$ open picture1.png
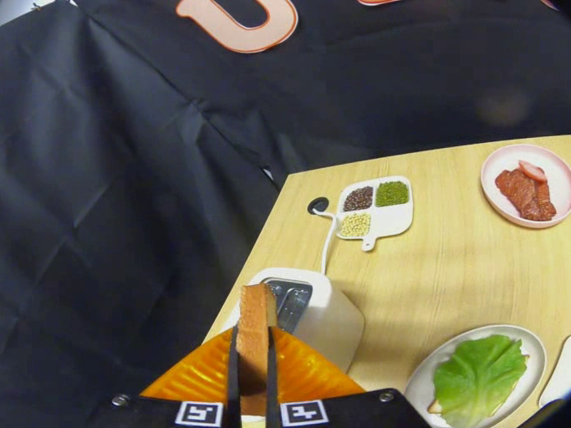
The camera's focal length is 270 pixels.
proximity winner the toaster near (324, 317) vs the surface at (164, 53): the toaster near (324, 317)
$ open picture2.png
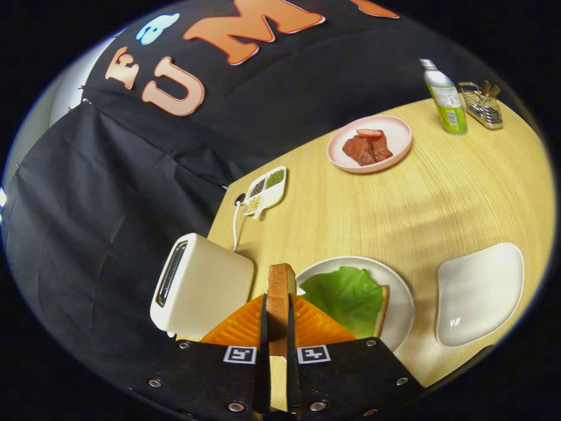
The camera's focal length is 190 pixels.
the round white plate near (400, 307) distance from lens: 165 millimetres
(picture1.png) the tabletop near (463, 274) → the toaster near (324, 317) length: 253 millimetres
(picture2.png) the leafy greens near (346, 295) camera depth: 218 millimetres
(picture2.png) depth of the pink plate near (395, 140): 335 millimetres
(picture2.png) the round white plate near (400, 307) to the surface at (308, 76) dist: 660 millimetres
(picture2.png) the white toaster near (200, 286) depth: 281 millimetres
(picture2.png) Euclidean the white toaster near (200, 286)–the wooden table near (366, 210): 321 millimetres
